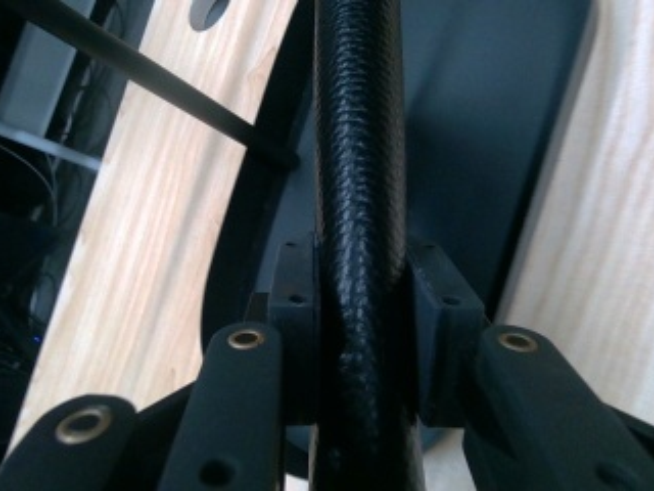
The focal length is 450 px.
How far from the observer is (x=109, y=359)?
330 millimetres

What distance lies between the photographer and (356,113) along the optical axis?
9.9 cm

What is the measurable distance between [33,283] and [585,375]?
1.564 metres

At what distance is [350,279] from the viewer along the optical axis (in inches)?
3.57

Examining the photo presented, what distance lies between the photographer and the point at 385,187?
0.096 m

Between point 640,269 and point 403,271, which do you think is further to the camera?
point 640,269

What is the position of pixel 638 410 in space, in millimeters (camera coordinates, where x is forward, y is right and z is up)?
(164, 114, -60)

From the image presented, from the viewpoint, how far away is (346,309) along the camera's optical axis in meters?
0.089

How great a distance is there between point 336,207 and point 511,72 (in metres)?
0.162

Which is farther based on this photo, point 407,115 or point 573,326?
point 407,115

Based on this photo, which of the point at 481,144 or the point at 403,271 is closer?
the point at 403,271

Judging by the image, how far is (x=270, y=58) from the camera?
0.303 m

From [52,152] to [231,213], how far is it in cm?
132.8

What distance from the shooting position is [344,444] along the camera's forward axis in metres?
0.082

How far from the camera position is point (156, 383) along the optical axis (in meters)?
0.299

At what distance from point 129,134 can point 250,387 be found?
0.367 metres

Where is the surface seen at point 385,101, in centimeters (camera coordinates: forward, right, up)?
(10.2, 1.3, 3.3)
